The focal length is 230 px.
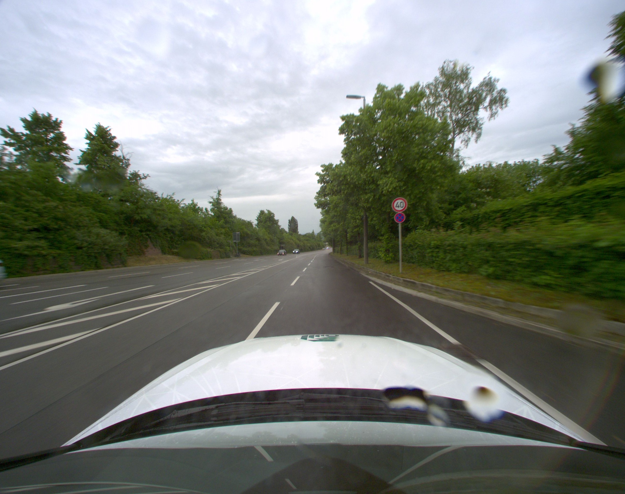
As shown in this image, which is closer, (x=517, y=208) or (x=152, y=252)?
(x=517, y=208)

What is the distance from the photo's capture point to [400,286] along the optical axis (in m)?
8.12

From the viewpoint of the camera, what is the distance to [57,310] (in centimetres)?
614

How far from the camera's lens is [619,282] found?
355 centimetres

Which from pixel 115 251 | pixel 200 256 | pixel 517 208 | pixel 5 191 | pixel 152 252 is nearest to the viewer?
pixel 517 208

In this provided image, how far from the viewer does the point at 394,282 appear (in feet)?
29.4

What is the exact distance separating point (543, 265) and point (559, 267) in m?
0.27

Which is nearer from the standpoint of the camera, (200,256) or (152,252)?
(152,252)

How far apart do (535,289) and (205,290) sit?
9.54m

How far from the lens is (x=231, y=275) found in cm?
1373

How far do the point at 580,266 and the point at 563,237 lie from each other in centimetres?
56

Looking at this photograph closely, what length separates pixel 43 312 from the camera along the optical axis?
6.00 m

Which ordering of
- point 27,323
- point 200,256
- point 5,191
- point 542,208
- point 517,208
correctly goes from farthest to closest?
point 200,256 > point 5,191 > point 517,208 > point 542,208 > point 27,323

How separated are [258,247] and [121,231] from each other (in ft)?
104

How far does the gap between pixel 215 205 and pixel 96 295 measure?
3667 centimetres

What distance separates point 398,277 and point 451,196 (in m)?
9.43

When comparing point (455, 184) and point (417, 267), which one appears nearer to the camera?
point (417, 267)

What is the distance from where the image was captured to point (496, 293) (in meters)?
5.17

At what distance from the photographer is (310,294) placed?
7.51 m

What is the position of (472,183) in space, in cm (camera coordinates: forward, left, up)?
(1636, -1092, 430)

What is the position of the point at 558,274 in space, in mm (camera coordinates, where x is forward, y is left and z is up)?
(4550, -4693, -556)

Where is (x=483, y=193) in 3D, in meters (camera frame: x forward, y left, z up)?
(16.47, -11.75, 3.65)

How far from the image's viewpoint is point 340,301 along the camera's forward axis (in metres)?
6.51
